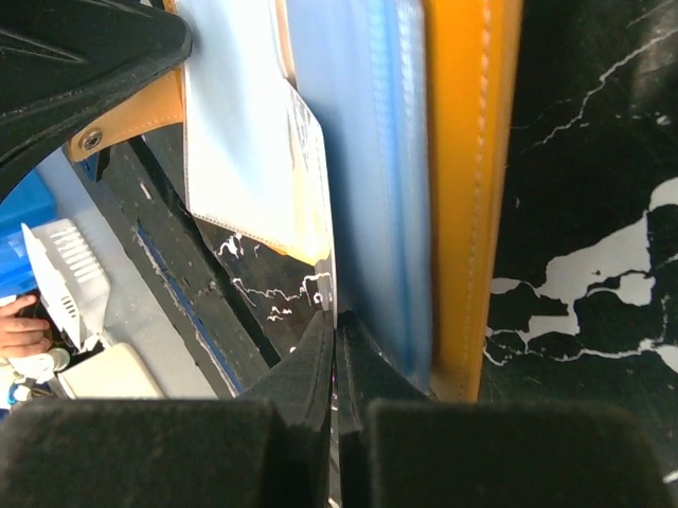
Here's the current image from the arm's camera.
How far apart, point to point, are the surface at column 11, row 283 and the surface at column 529, row 340? (Unit: m) No need to be exact. -> 0.66 m
Give an estimate of the distance between the surface at column 43, row 457 and the surface at column 501, row 325. (Unit: m) No need to be exact. -> 0.12 m
Is distance camera to the surface at column 285, row 102 smaller than 0.3 m? -> yes
What's the depth of the surface at column 434, row 329 in this frame? (Unit: m) No need to be exact. -> 0.12 m
Given the surface at column 185, row 164 and the surface at column 529, row 340, return the one closer to the camera. -> the surface at column 529, row 340
Is the surface at column 501, row 325 nearer to the camera than the surface at column 11, row 283, or the other way round? -> the surface at column 501, row 325
